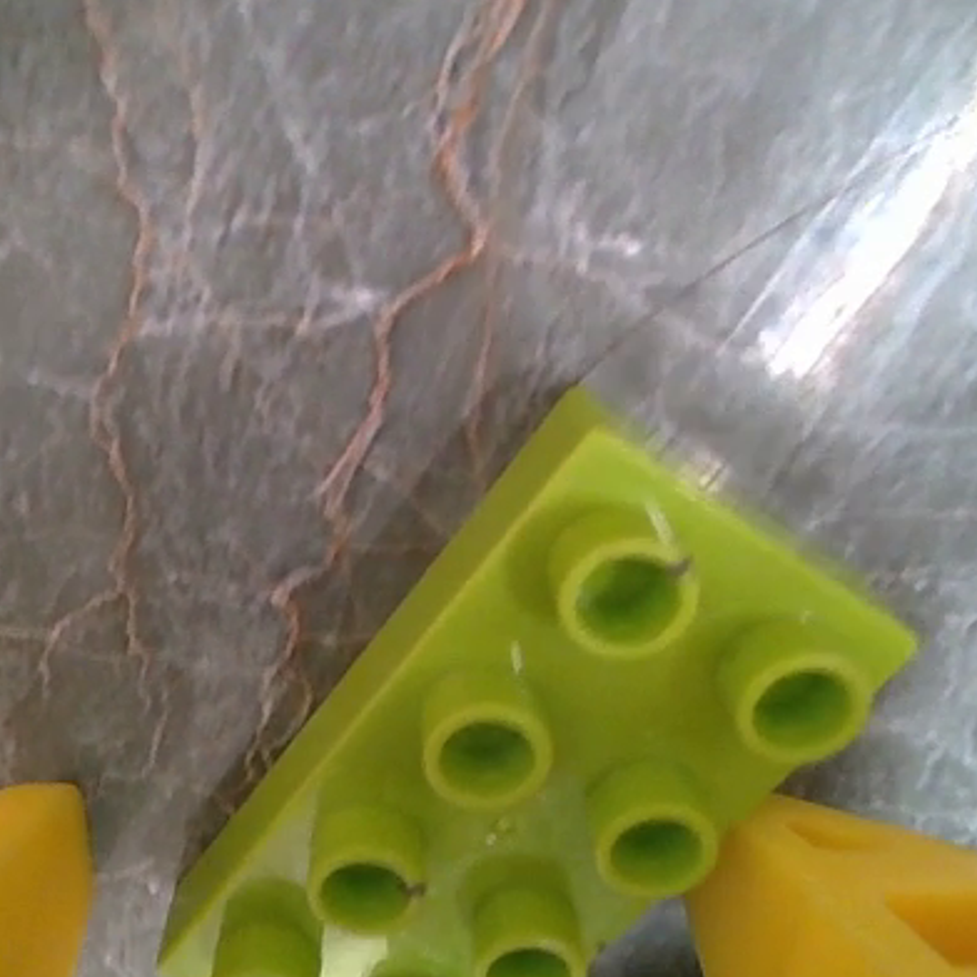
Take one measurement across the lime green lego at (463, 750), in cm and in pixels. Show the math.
Physical span ≈ 2.9 cm
Endpoints: (355, 665), (651, 898)
Span in the image = √((651 − 355)² + (898 − 665)²) = 377 px
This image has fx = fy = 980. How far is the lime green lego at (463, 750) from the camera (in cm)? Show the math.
Depth = focal length × physical span / span in the image = 980 × 2.9 / 377 = 7.5 cm
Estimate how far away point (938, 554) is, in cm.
8.0
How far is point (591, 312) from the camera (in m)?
0.073
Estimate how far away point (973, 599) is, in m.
0.082
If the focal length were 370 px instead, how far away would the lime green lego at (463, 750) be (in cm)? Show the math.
Depth = focal length × physical span / span in the image = 370 × 2.9 / 377 = 2.8 cm
